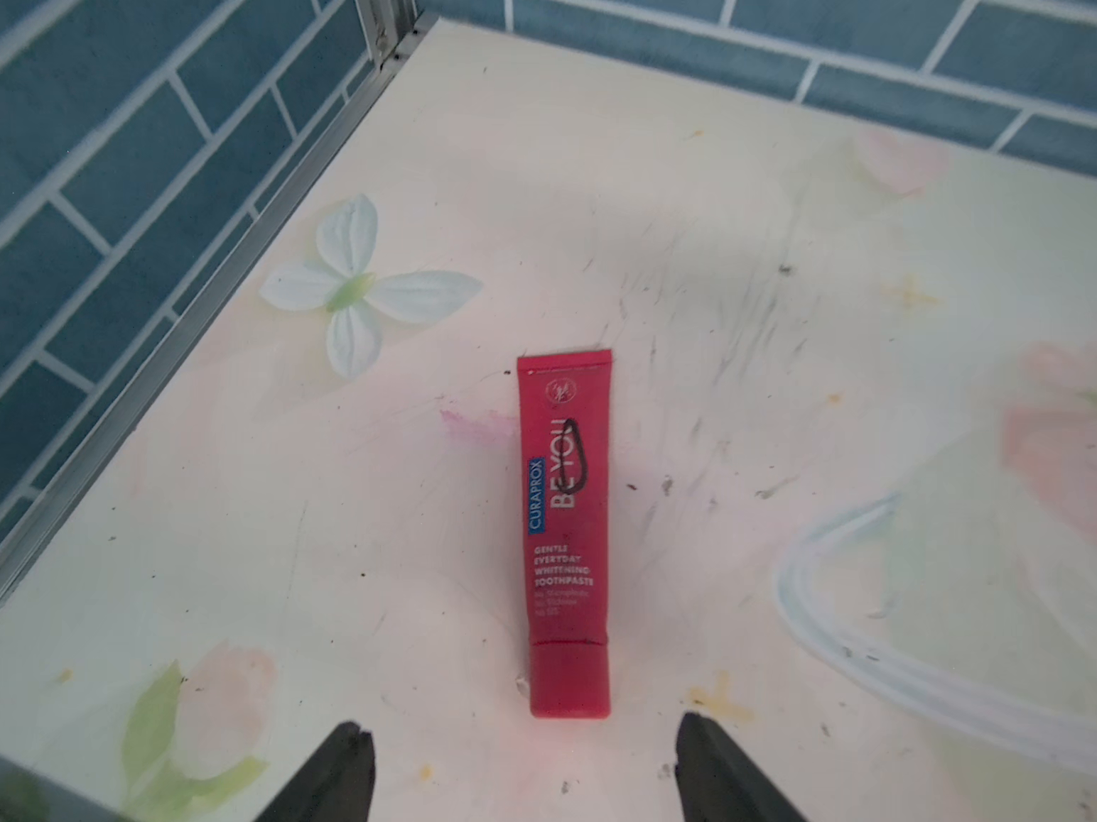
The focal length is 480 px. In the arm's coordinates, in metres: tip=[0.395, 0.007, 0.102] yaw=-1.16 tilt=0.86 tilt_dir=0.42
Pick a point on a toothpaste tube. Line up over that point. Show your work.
Toothpaste tube: pixel (565, 531)
Spot straight below the gripper: (529, 689)
Gap right in the picture: about 0.014 m
Gap up in the picture: about 0.055 m
Picture right, in the arm's axes = (cos(yaw), sin(yaw)) = (cos(-1.16), sin(-1.16)) = (0.399, -0.917)
Picture up, in the arm's axes = (-sin(yaw), cos(yaw)) = (0.917, 0.399)
Move = gap right * picture right + gap up * picture up = 0.014 * (0.399, -0.917) + 0.055 * (0.917, 0.399) = (0.056, 0.009) m
New position = tip + move = (0.395, 0.007) + (0.056, 0.009) = (0.451, 0.016) m
Distance to move = sqrt(0.056^2 + 0.009^2) = 0.057 m
Already lined up (within 0.02 m)? 0.057 >= 0.02, so no
